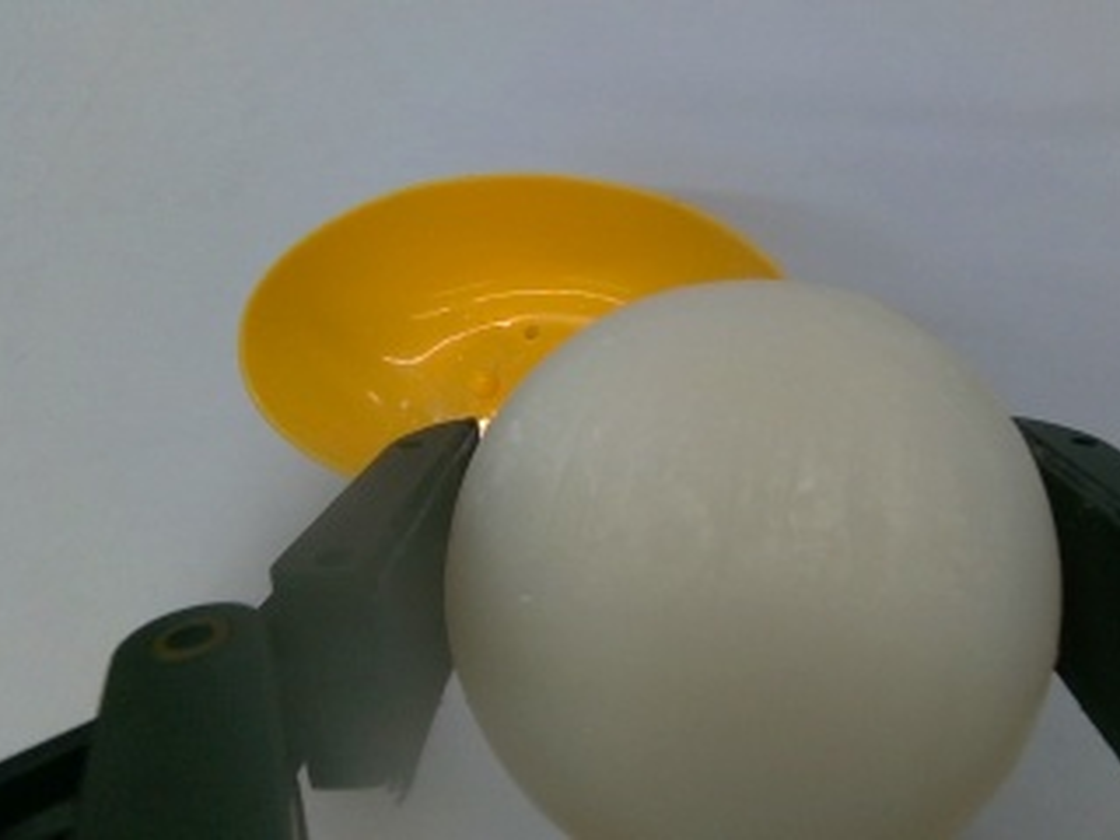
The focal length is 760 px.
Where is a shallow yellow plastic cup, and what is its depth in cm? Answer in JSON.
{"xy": [418, 306], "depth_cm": 18.7}
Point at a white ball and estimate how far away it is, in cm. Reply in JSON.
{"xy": [750, 579], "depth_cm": 6.4}
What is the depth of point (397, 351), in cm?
18.8
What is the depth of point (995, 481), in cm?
7.3
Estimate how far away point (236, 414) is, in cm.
23.1
